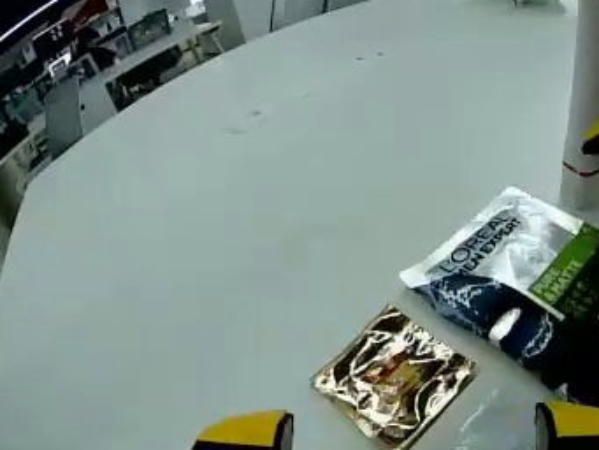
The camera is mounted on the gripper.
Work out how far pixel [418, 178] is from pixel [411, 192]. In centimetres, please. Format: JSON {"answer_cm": 1.8}
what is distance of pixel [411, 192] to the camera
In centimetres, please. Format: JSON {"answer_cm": 27.5}
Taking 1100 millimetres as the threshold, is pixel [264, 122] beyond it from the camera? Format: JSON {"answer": false}
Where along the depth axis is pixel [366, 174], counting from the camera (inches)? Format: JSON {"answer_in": 12.3}
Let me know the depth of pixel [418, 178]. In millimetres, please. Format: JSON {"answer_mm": 285}
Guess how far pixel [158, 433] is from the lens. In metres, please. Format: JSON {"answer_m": 0.194}
